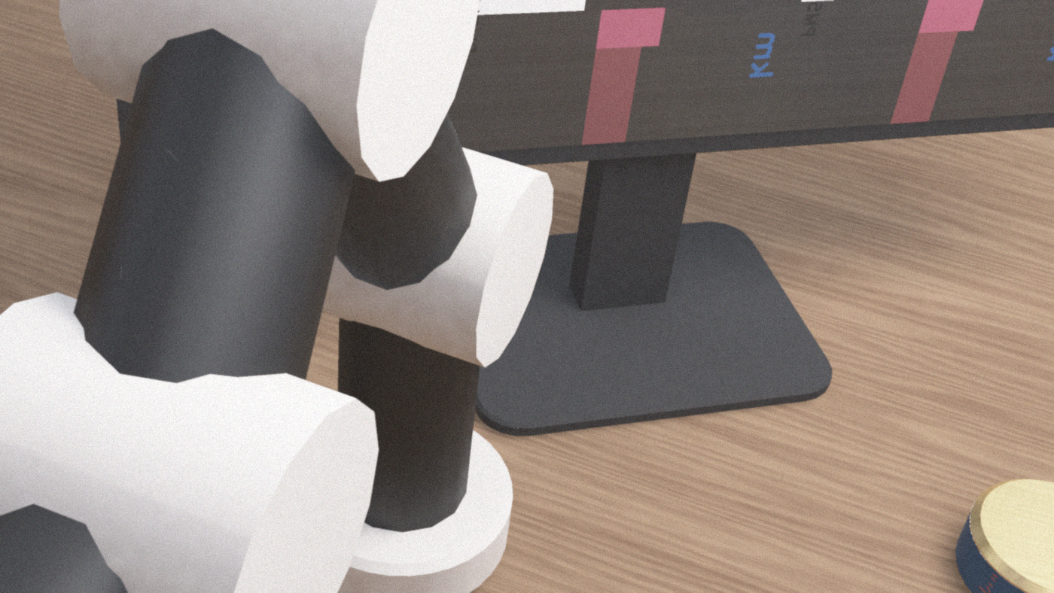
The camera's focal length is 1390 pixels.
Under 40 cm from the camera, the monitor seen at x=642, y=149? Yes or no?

No.

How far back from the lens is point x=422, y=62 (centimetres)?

40.4 cm.

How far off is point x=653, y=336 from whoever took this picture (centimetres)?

83.9 cm.

